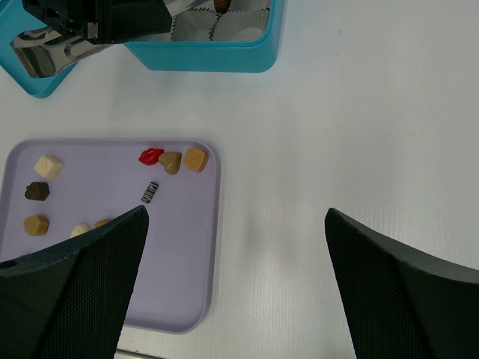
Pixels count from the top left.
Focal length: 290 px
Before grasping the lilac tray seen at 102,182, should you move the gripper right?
No
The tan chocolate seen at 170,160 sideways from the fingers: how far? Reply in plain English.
82mm left.
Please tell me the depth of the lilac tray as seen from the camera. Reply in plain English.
Roughly 377mm.
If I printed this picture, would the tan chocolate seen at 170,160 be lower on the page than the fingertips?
No.
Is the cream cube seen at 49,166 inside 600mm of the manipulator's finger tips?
Yes
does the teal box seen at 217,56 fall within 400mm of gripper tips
Yes
